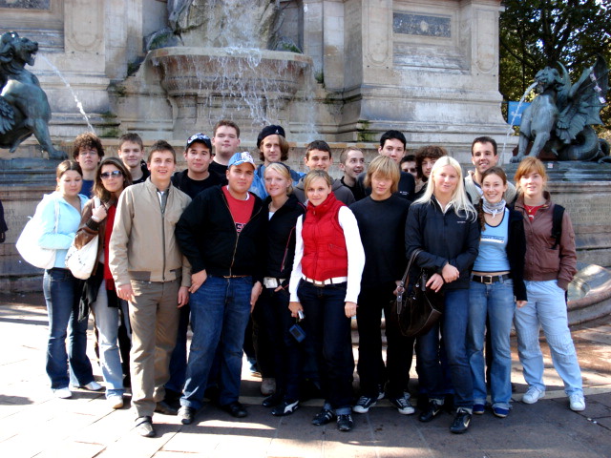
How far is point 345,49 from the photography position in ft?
48.4

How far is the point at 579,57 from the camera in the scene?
24.1 metres

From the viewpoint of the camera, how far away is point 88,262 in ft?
14.8

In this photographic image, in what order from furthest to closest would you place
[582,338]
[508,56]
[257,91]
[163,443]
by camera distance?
[508,56]
[257,91]
[582,338]
[163,443]

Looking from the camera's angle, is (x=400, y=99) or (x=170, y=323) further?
(x=400, y=99)

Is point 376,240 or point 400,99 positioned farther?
point 400,99

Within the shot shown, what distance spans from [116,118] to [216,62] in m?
2.42

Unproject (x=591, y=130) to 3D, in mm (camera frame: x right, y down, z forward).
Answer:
(5703, -1971, 12141)

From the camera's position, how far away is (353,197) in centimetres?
507

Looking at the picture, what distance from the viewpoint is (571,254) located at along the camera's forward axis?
15.3ft

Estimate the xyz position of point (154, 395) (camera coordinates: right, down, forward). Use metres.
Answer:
(-1.08, 1.19, 4.36)

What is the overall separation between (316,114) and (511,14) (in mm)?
12764

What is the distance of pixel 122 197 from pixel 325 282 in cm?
155

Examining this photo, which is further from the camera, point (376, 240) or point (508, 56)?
point (508, 56)

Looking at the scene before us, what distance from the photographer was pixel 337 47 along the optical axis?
14.7 m

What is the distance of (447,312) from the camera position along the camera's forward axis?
172 inches

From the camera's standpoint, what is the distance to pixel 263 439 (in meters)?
4.01

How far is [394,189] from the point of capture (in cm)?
462

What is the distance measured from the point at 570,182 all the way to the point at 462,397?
8026mm

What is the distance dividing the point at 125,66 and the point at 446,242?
11.0 metres

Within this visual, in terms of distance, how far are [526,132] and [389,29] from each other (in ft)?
14.2

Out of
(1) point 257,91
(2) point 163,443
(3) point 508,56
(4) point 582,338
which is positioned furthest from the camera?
(3) point 508,56

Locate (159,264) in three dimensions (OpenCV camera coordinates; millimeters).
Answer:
(-1018, 250, 4258)
